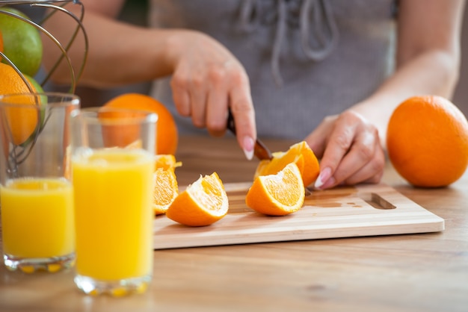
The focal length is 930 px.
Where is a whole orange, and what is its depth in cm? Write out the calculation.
Location: (163, 119)
Opposite edges: (125, 93), (177, 142)
Apparent span = √((177 − 125)² + (142 − 93)²) = 71 px
Physical span ≈ 7.9 cm
Distance = focal length × physical span / apparent span = 930 × 7.9 / 71 = 103.5 cm
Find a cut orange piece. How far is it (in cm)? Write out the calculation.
Location: (292, 157)
Opposite edges: (259, 164), (318, 161)
Apparent span = √((318 − 259)² + (164 − 161)²) = 59 px
Physical span ≈ 5.9 cm
Distance = focal length × physical span / apparent span = 930 × 5.9 / 59 = 93.0 cm
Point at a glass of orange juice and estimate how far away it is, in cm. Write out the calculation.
Location: (114, 199)
Opposite edges: (114, 108), (114, 295)
Apparent span = 295 − 108 = 187 px
Physical span ≈ 13.8 cm
Distance = focal length × physical span / apparent span = 930 × 13.8 / 187 = 68.6 cm
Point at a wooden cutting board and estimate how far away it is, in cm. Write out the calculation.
Location: (306, 221)
Opposite edges: (153, 234), (442, 219)
Apparent span = √((442 − 153)² + (234 − 219)²) = 289 px
Physical span ≈ 26.2 cm
Distance = focal length × physical span / apparent span = 930 × 26.2 / 289 = 84.3 cm
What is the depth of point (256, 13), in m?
1.30
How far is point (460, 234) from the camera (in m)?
0.84
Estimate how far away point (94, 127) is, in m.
0.68
